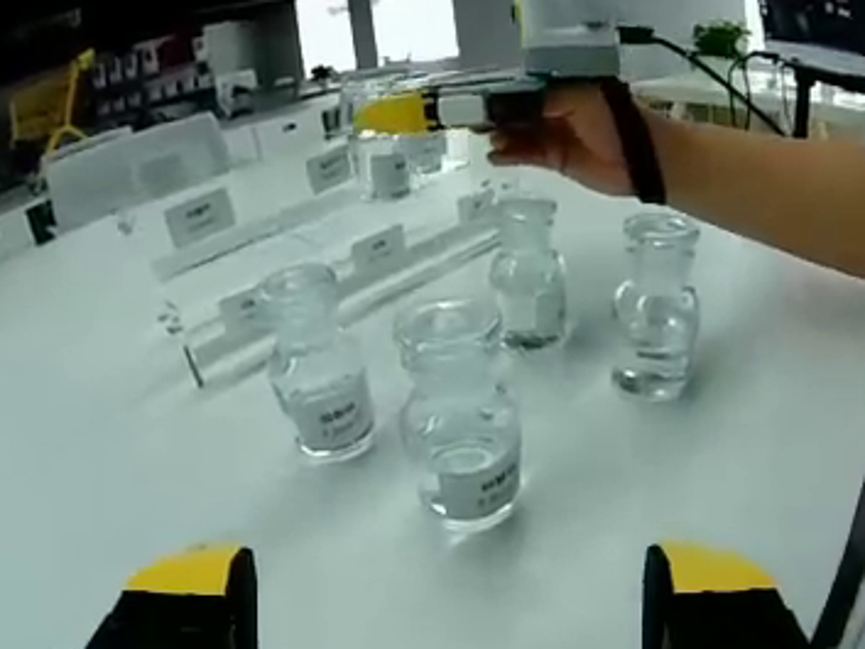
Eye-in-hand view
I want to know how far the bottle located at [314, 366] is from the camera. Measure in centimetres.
About 22.7 centimetres.
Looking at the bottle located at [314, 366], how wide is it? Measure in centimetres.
About 4.3 centimetres.
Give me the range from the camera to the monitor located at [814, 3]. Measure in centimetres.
About 70.8 centimetres.
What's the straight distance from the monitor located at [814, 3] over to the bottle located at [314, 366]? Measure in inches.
About 43.7 inches.
